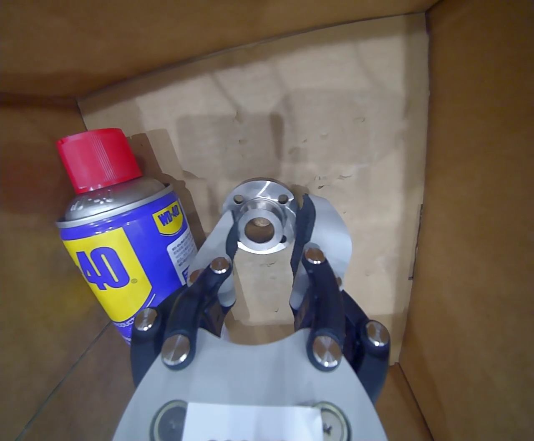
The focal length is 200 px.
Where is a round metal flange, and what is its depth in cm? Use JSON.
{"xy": [264, 206], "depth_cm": 12.2}
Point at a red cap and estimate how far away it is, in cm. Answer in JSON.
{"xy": [97, 158], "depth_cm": 9.3}
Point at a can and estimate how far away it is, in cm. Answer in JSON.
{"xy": [127, 236], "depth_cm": 9.3}
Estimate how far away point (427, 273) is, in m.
0.132
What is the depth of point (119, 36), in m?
0.071
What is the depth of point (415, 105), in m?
0.105
